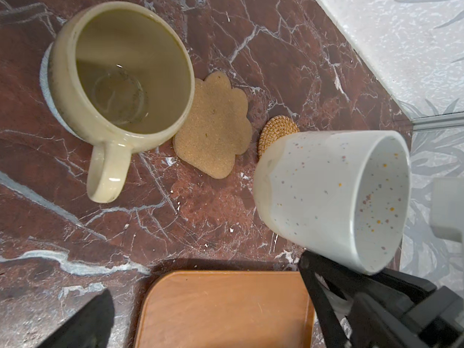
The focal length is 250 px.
1. How far should you strafe to line up with the golden rattan coaster seen at (280, 126)? Round it. Tell me briefly.
8 cm right, approximately.
2. depth from camera for the beige-yellow mug seen at (118, 81)
Round it. Tell me briefly.
24 cm from the camera.
3. How far is the tan paw coaster seen at (214, 137) laterally from where the fingertips are? Round it. Tell me briefly.
2 cm left or so.
4. what correction lines the end effector up with the beige-yellow mug seen at (118, 81)? horizontal and vertical
Round it. Tell me briefly.
Slide 11 cm left and 5 cm up.
5. Does the speckled mug seen at (332, 180) lie left or right of the jaws? Tell me briefly.
From what I can see, right.
6. How far ahead of the fingertips, along the approach axis, is the golden rattan coaster seen at (280, 126)? Round it. Tell me briefly.
I'd say 32 cm.
7. How far must I push the gripper forward so the fingertips line up with the speckled mug seen at (332, 180)? Round it. Tell me briefly.
Close to 7 cm.
8. In the direction the fingers point, how far is the tan paw coaster seen at (214, 137) ahead of the jaws? Round it. Tell me briefly.
Close to 24 cm.
